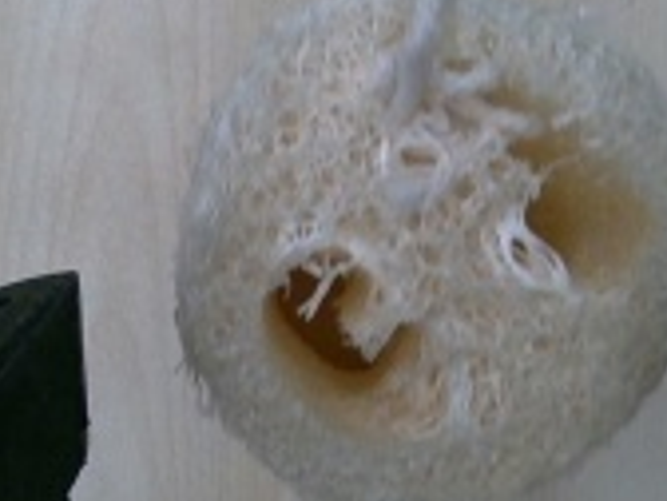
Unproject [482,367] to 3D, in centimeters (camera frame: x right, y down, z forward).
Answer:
(1.6, 1.3, 9.6)

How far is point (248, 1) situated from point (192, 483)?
9.9cm

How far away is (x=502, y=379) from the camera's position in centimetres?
9.6

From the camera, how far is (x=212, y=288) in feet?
0.303

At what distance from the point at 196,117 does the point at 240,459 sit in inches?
2.76

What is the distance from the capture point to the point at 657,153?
0.091 m

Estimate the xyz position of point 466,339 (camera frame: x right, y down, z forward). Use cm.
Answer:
(1.5, 1.0, 9.6)

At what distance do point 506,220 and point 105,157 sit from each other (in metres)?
0.106

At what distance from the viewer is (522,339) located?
0.313ft

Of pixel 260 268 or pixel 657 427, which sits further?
pixel 657 427

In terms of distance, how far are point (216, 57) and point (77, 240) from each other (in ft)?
0.154

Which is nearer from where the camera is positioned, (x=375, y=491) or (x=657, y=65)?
(x=375, y=491)

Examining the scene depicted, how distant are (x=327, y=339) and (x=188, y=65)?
96 millimetres

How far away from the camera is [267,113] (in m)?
0.090

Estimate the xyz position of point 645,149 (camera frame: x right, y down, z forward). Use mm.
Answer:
(32, -11, 90)

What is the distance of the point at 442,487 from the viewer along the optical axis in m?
0.098

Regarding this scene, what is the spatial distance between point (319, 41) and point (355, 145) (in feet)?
0.037

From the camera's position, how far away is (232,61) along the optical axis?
0.573ft

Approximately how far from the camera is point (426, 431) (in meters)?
0.097

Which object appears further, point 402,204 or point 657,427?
point 657,427

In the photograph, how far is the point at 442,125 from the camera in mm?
91
